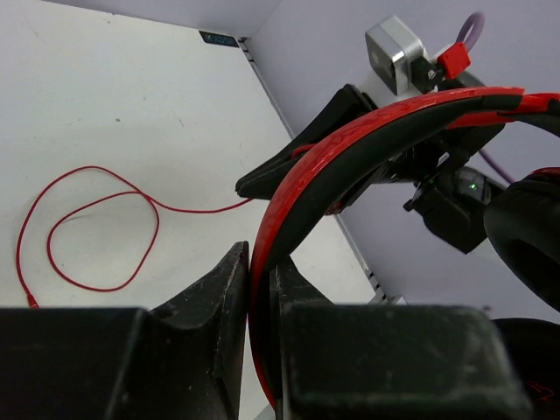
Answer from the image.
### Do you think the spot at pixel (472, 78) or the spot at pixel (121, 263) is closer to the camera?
The spot at pixel (472, 78).

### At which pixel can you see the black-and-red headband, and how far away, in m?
(350, 149), 0.11 m

